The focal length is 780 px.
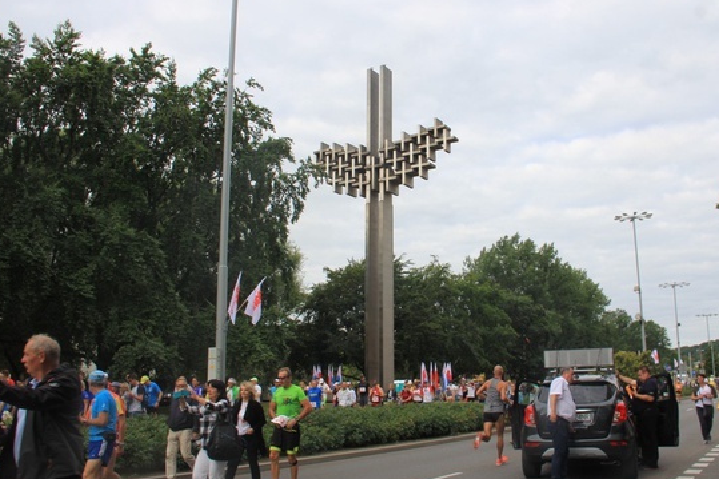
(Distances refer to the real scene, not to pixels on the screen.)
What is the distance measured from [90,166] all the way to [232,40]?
1453 centimetres

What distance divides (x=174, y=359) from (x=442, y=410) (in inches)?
475

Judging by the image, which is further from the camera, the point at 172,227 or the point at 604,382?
the point at 172,227

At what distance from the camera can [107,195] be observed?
107 feet

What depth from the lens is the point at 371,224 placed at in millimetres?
36377

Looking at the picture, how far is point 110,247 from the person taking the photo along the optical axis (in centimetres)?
3001

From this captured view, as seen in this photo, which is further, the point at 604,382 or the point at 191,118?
the point at 191,118

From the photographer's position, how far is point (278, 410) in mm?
10955

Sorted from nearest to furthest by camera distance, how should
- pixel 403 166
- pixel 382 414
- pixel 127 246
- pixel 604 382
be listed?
pixel 604 382 → pixel 382 414 → pixel 127 246 → pixel 403 166

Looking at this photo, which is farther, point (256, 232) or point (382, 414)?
point (256, 232)

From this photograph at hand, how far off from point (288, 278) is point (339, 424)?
20511 mm

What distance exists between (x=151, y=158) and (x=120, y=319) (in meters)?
6.88

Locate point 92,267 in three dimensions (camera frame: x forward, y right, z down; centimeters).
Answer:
(2957, -999, 105)

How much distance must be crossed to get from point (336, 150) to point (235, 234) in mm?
6707

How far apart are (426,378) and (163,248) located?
17127 mm

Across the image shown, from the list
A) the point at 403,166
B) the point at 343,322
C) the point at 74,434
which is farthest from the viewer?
the point at 343,322

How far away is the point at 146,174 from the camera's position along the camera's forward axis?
34.0m

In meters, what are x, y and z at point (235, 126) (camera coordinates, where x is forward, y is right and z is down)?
(35.31, -5.58, -5.11)

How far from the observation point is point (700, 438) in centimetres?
2048

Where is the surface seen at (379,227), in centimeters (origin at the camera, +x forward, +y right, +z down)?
(3596, 93, -56)

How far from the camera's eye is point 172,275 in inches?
1371

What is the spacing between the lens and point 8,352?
113 feet

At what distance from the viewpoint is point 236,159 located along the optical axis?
35.5 metres
